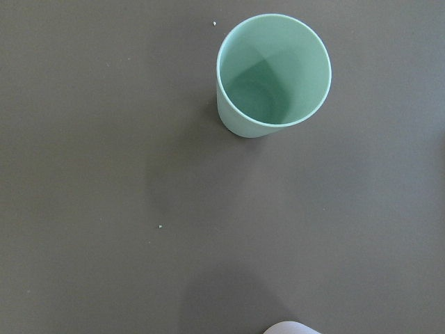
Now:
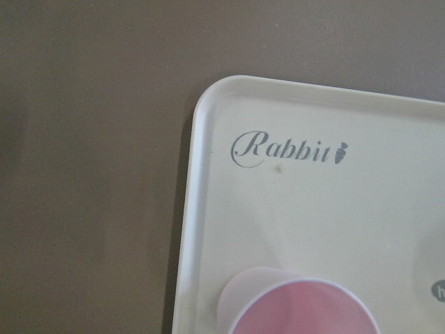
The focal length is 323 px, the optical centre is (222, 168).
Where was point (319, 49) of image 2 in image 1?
out of view
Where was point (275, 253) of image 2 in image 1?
out of view
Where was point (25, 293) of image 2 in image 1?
[393, 274]
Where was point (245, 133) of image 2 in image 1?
out of view
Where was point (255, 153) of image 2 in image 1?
out of view
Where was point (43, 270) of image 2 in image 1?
[401, 256]
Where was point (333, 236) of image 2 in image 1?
out of view
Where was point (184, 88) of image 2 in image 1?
out of view
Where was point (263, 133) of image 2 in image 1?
out of view
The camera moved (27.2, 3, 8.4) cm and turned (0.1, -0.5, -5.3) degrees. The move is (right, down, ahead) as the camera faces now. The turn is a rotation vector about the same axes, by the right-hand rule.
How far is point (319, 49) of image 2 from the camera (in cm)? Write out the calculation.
Match in image 1: out of view, so can't triangulate
Depth by eye ≈ 25.0 cm
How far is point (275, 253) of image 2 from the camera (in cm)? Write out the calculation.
Match in image 1: out of view, so can't triangulate
Depth by eye ≈ 22.7 cm
